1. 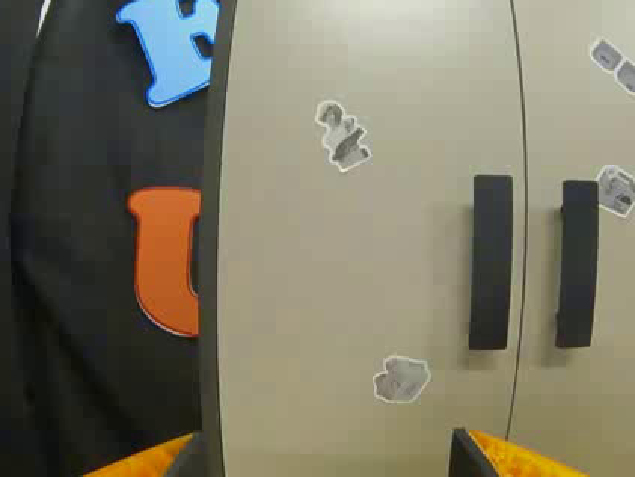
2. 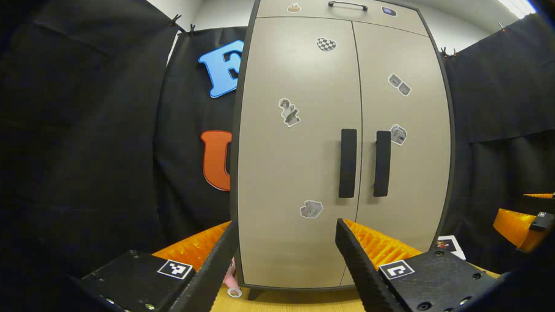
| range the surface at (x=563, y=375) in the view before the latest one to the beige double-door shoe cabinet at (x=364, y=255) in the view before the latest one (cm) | 21 |
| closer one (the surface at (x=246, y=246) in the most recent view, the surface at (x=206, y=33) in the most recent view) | surface at (x=246, y=246) in the most recent view |
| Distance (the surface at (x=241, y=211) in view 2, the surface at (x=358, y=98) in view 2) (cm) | 36 |
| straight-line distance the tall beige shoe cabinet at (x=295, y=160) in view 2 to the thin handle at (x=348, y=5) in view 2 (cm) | 50 |
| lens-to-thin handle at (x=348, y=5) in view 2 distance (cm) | 36 |
